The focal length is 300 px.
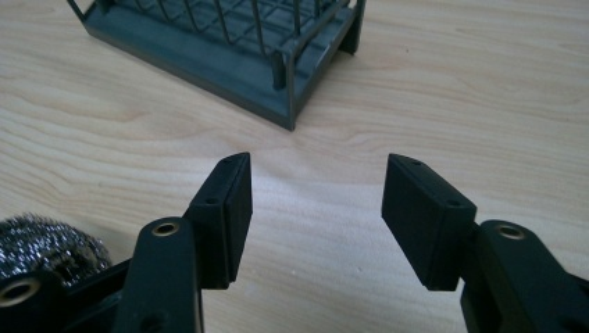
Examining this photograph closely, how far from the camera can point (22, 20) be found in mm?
299

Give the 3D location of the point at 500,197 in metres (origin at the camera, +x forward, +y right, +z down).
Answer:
(0.166, 0.114, 0.017)

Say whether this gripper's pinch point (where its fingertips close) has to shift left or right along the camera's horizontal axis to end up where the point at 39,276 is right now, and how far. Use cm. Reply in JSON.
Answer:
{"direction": "left", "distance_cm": 5.6}

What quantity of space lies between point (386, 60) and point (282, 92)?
0.314 ft

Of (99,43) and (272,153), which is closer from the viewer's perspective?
(272,153)

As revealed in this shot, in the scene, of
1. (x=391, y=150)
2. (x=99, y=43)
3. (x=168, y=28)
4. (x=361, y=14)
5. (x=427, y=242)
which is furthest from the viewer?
(x=99, y=43)

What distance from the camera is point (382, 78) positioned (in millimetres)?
222

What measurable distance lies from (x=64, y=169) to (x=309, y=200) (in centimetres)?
16.0

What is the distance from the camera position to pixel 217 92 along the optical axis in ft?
0.707

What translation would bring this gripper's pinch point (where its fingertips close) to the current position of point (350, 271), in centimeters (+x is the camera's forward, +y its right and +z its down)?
(3.7, 1.9, 4.6)

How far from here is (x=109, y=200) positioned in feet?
0.590

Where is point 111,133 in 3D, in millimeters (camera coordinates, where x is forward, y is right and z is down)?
(208, -126, -22)

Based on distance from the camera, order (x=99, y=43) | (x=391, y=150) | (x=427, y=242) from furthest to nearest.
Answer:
(x=99, y=43)
(x=391, y=150)
(x=427, y=242)

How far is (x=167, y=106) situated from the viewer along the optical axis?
8.66 inches

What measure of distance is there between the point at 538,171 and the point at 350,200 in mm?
111

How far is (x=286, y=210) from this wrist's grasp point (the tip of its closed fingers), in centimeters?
6.1

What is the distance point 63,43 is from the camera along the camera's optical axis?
0.895ft

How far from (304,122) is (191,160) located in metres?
0.078

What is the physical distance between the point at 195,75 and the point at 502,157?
0.207 meters

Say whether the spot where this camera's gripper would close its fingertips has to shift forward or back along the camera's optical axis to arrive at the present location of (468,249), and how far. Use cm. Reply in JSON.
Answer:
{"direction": "back", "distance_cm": 3.9}

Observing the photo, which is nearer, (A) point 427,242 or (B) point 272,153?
(A) point 427,242

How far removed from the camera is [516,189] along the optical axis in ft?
0.551

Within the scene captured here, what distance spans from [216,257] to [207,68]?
170 millimetres

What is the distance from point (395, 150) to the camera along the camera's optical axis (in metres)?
0.187

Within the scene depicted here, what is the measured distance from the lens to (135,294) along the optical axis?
0.166ft

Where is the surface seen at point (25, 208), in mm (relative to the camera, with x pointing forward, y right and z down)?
(180, -161, 26)

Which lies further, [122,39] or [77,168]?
[122,39]
